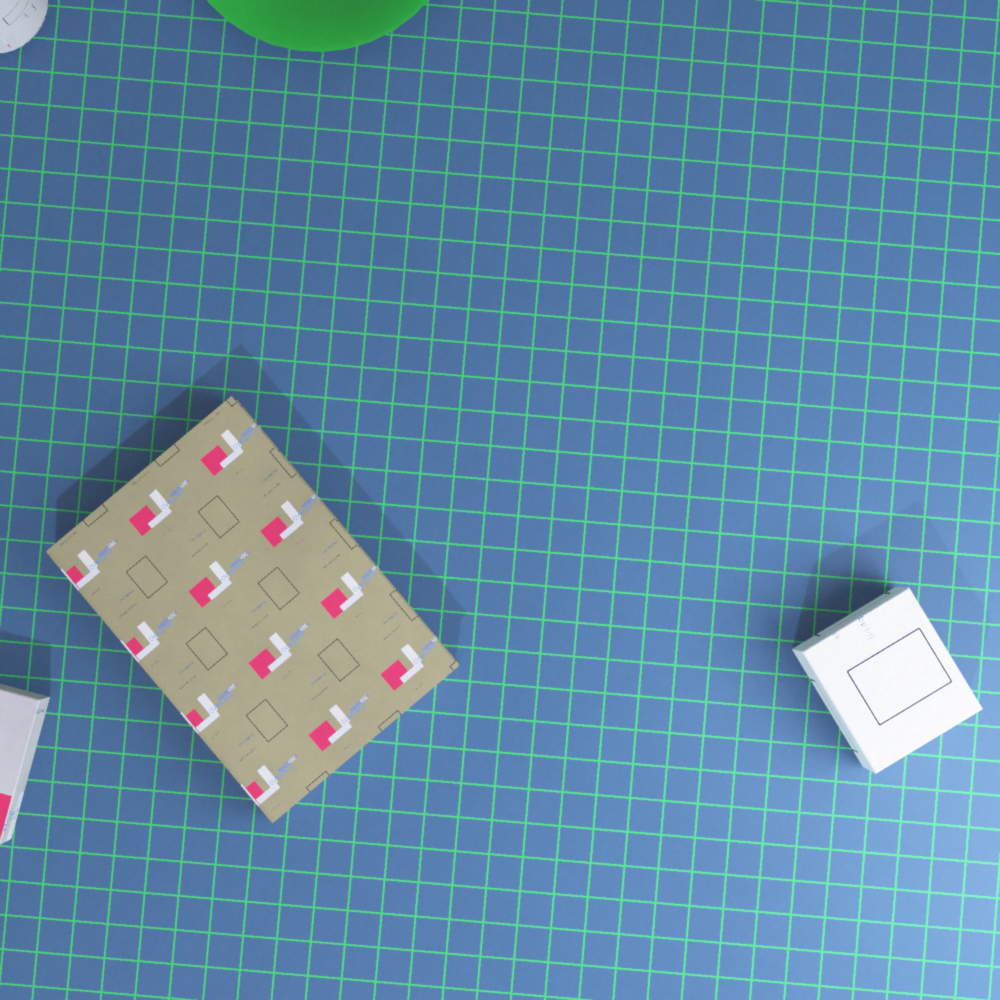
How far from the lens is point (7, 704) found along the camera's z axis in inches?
46.60

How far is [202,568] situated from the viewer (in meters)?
1.19

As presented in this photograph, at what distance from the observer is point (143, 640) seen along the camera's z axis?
118.6 centimetres

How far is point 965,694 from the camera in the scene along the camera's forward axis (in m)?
1.17

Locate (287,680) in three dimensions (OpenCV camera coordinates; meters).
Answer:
(-0.123, 0.104, 1.186)

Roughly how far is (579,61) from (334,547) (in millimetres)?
324

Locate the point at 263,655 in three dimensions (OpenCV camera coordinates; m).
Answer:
(-0.136, 0.090, 1.186)

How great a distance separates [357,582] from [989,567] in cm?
37.2

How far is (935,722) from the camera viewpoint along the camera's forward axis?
1.17 meters

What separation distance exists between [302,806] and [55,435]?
263 mm

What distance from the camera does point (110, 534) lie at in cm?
118.9

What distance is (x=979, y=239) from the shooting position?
122.1cm

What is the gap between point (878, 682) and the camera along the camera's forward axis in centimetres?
116.9

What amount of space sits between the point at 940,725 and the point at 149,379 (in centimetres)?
50.2
